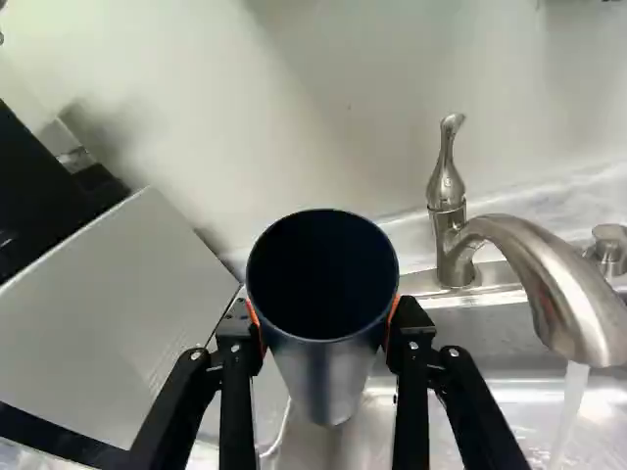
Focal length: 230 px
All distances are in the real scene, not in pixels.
**What is the direct line distance between the spot at pixel [456, 281] and the spot at pixel [343, 48]?**
Roughly 0.377 m in a straight line.

**the spot at pixel [401, 341] further from lens than the spot at pixel [343, 48]**
no

**Camera-to-spot at pixel [524, 148] range?**
Close to 0.352 m.

